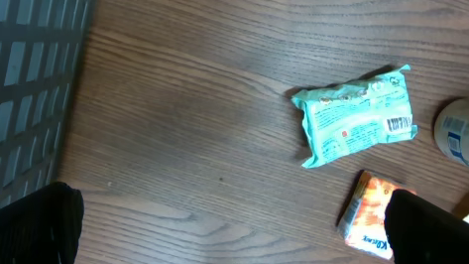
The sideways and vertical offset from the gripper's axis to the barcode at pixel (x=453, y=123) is 21 centimetres to the right and 9 centimetres down.
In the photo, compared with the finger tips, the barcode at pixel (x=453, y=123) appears higher.
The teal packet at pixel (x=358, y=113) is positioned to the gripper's right.
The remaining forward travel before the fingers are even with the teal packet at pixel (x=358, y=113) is 20 centimetres.
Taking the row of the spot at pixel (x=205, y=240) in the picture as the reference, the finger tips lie above it.
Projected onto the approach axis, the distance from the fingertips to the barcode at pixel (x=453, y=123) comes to 19 centimetres.
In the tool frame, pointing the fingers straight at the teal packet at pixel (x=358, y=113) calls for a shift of 12 centimetres to the right and 9 centimetres down.
